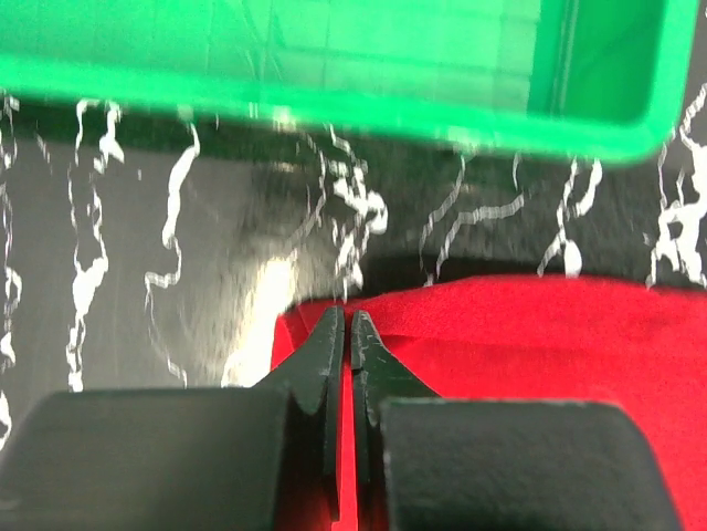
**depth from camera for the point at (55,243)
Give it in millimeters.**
About 215 millimeters.

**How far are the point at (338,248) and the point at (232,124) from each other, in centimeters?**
About 8 centimeters.

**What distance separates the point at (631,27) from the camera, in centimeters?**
About 16 centimeters.

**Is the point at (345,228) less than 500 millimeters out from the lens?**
Yes.

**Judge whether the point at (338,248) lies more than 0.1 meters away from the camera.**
Yes.

